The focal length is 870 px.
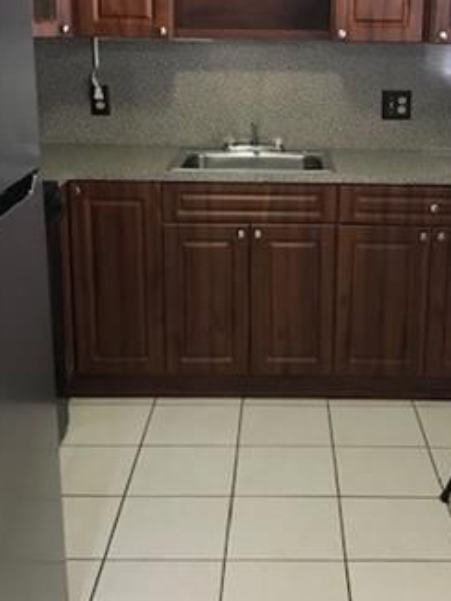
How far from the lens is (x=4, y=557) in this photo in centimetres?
166

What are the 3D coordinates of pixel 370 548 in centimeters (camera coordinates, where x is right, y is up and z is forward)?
(42, -72, 256)

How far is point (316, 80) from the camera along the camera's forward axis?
12.2 feet

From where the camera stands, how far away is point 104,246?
336 centimetres

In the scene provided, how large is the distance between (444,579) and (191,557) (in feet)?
2.33

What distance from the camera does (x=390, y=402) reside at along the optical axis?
11.4 feet

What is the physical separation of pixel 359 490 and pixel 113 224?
1.34 metres

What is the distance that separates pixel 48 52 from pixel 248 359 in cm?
156

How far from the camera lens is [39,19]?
3.24 metres

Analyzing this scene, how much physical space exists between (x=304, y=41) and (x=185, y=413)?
160 cm

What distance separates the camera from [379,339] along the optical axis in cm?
342

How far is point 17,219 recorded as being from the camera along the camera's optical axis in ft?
5.64

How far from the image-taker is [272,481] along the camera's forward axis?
2917 mm

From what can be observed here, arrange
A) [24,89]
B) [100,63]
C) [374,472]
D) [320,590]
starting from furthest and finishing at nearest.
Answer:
[100,63] → [374,472] → [320,590] → [24,89]

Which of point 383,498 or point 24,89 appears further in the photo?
point 383,498

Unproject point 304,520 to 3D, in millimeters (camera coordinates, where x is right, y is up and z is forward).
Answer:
(242, -668, 2700)

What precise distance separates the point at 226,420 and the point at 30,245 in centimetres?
167

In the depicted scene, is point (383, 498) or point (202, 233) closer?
point (383, 498)

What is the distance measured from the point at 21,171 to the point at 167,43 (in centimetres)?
213

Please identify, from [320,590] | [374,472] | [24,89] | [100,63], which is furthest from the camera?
[100,63]

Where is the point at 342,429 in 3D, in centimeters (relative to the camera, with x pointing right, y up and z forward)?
(44, -48, 326)

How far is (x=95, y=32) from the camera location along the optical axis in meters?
3.34

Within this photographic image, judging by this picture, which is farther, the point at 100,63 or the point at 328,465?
the point at 100,63
